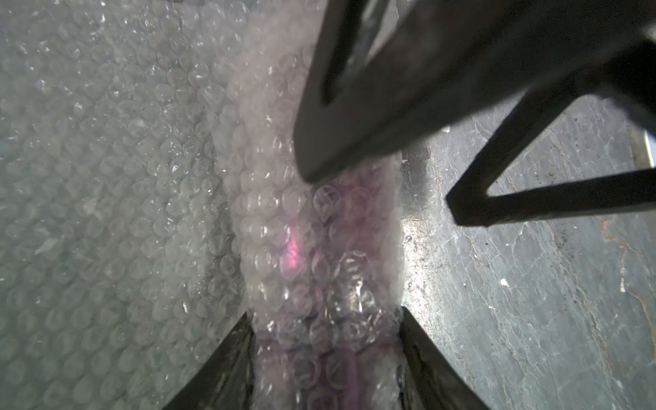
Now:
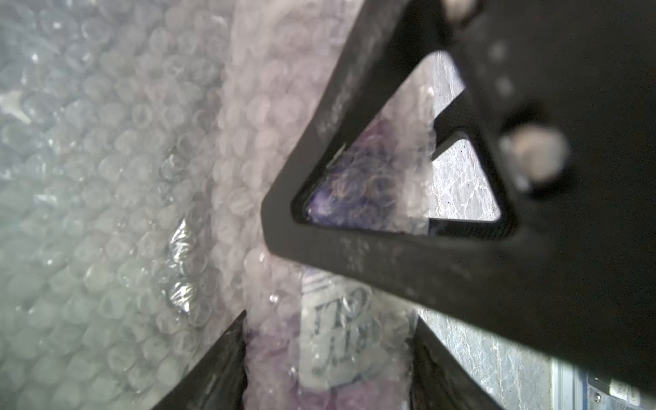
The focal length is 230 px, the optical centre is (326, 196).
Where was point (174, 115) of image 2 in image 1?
[198, 204]
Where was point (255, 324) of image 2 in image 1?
moved
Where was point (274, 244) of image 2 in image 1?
moved
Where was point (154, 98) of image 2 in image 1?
[184, 193]
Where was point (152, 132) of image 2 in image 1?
[182, 220]
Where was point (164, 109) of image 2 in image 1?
[191, 200]
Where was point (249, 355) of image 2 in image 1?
on the gripper
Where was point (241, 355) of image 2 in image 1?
on the gripper
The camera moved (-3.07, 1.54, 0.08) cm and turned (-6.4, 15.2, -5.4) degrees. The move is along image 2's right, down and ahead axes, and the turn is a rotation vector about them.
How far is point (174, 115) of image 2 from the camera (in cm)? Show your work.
Same point in image 1: (198, 204)
Lens distortion: small
Corrected for the turn = (198, 204) rotated by (6.4, -15.2, 5.4) degrees = (102, 159)
Shift in x = 102 - 174 = -72 px
Pixels from centre = 102 - 326 = -224 px
Depth = (focal length * move right - pixels from centre * move ahead) / shift = (230 * (-3.07) - (-224) * 0.08) / (-72) = (-706.1 - (-17.92)) / (-72) = -688.18 / (-72) = 9.6 cm
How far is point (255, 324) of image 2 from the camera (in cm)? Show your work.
Same point in image 1: it moved, so can't triangulate
Estimated depth: about 7.5 cm
